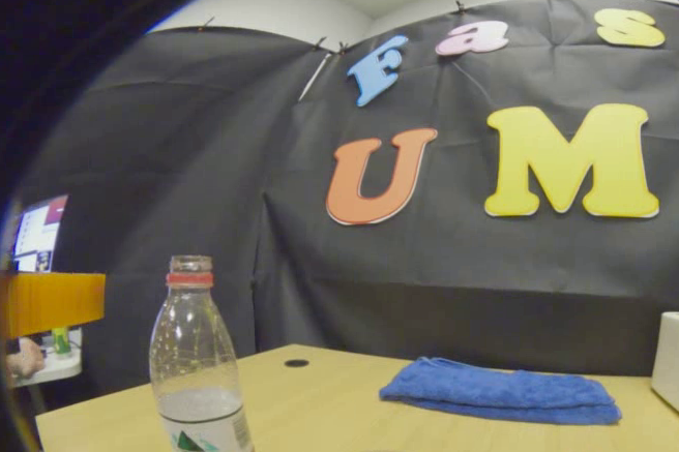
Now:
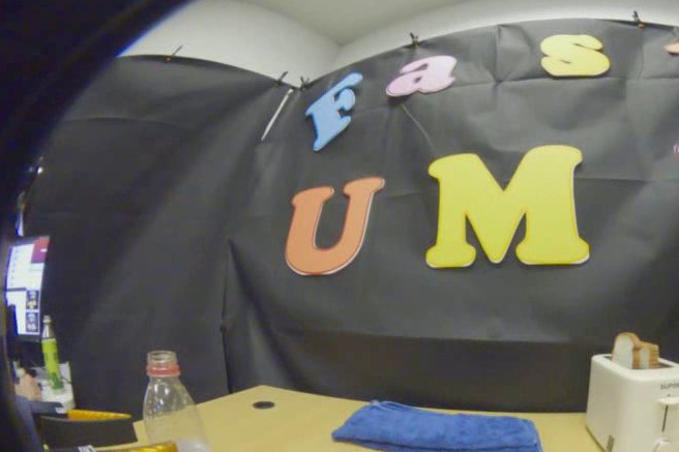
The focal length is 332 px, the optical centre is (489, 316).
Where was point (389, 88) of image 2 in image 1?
[438, 48]
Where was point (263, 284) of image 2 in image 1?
[300, 237]
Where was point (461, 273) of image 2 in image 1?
[522, 223]
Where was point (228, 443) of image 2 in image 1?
[257, 403]
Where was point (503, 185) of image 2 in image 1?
[568, 137]
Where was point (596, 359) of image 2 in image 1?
[668, 315]
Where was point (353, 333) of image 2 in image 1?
[401, 286]
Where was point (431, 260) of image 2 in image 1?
[490, 208]
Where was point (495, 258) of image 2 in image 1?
[560, 207]
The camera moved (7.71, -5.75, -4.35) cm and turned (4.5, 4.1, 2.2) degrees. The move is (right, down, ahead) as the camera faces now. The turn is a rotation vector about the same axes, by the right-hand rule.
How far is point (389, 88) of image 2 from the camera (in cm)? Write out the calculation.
In image 1: (438, 48)
Lens distortion: too large to triangulate
Depth by eye ≈ 81.8 cm
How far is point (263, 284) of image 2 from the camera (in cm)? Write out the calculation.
In image 1: (300, 237)
Lens distortion: too large to triangulate
Depth by eye ≈ 80.6 cm
